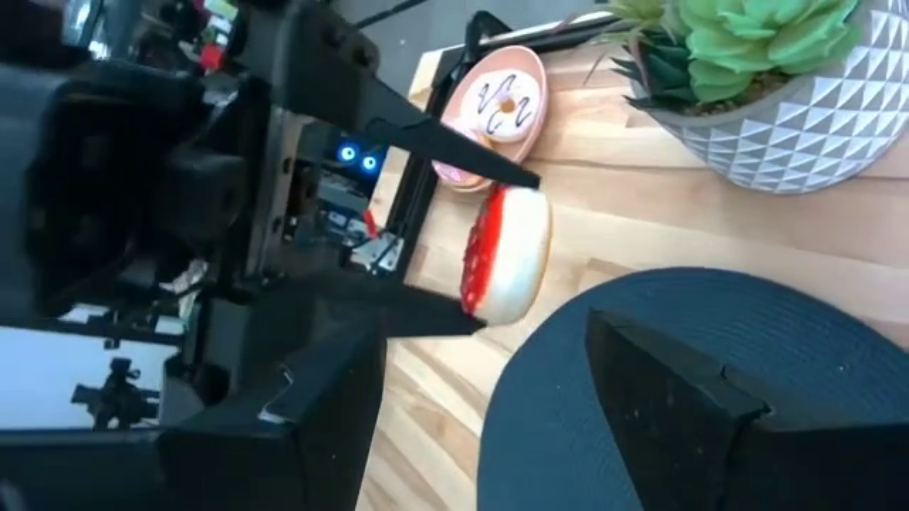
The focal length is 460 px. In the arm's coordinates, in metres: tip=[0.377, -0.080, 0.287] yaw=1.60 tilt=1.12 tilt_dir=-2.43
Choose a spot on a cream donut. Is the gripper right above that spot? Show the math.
Cream donut: at (506, 256)
Spot straight below the gripper: (863, 404)
Offset right in the image ≈ -0.004 m
Offset up in the image ≈ 0.023 m
Image right, in the arm's axes = (cos(yaw), sin(yaw)) = (cos(1.60), sin(1.60)) = (-0.029, 1.000)
Image up, in the arm's axes = (-sin(yaw), cos(yaw)) = (-1.000, -0.029)
Move = offset right · image right + offset up · image up = -0.004 · (-0.029, 1.000) + 0.023 · (-1.000, -0.029) = (-0.023, -0.005) m
Goal = tip + move = (0.377, -0.080) + (-0.023, -0.005) = (0.354, -0.085) m
Distance to move = √((-0.023)² + (-0.005)²) = 0.024 m
Lined up (within 0.02 m)? 0.024 ≥ 0.02, so no
